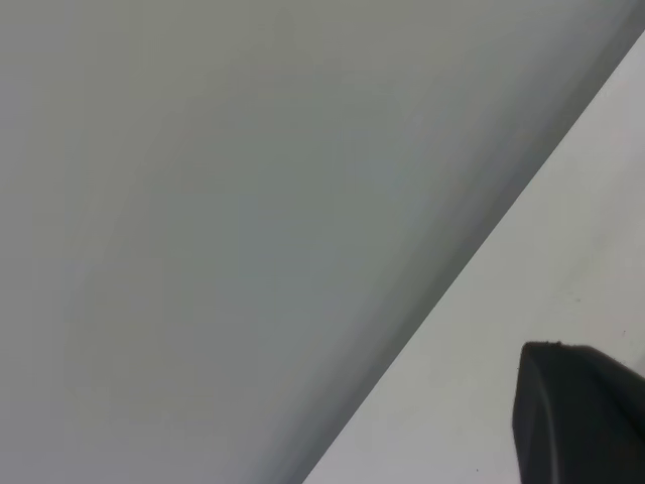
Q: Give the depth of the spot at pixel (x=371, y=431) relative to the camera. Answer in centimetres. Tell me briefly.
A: The camera is separated from the spot at pixel (x=371, y=431) by 68.8cm.
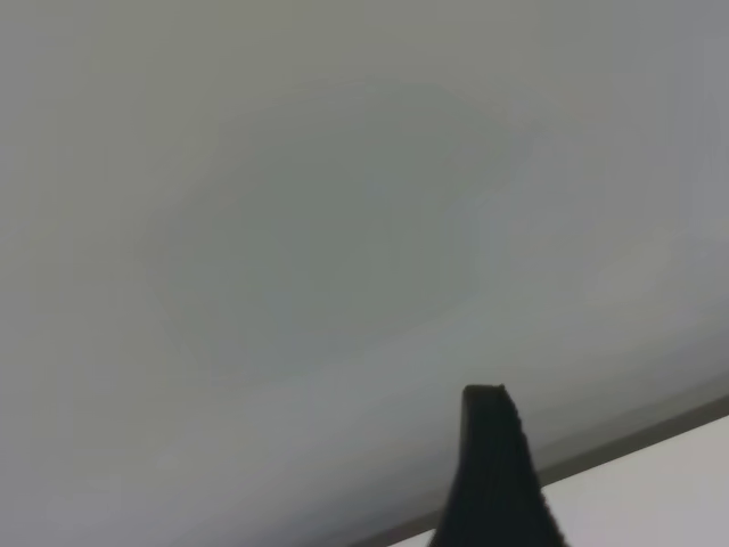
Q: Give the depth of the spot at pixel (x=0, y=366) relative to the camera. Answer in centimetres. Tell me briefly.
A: The camera is separated from the spot at pixel (x=0, y=366) by 41.3cm.
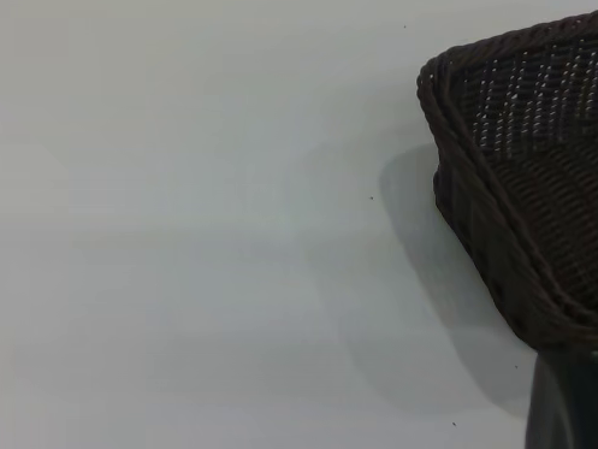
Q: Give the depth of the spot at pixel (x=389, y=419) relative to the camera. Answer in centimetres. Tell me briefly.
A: The camera is separated from the spot at pixel (x=389, y=419) by 41.8cm.
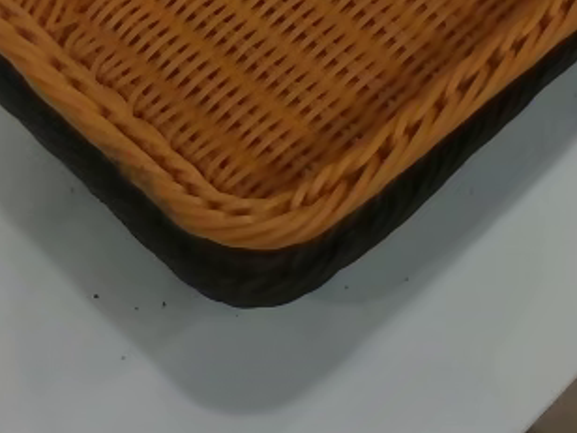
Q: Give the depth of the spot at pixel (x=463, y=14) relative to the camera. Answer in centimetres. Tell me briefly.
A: The camera is separated from the spot at pixel (x=463, y=14) by 48.0cm.
